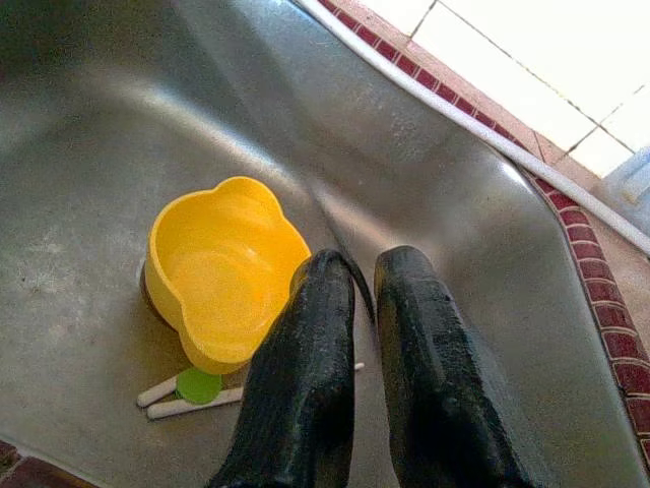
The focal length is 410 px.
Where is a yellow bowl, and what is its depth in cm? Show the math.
Location: (220, 266)
Edge pixels: (160, 315), (293, 227)
Span in pixels = √((293 − 160)² + (315 − 227)²) = 159 px
Actual span ≈ 10.4 cm
Depth = focal length × actual span ÷ span in pixels = 410 × 10.4 ÷ 159 = 26.8 cm
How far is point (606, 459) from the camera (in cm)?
18.3
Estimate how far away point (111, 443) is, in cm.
21.1
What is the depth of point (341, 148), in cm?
34.8
